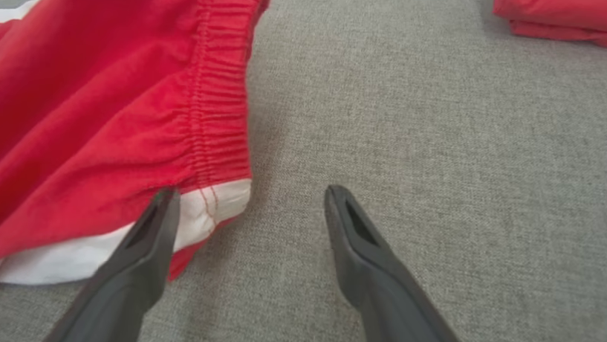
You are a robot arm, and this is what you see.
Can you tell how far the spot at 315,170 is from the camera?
156 millimetres
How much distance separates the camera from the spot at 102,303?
65 millimetres
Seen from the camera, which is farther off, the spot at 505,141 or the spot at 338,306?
the spot at 505,141
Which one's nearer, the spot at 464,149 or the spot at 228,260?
the spot at 228,260
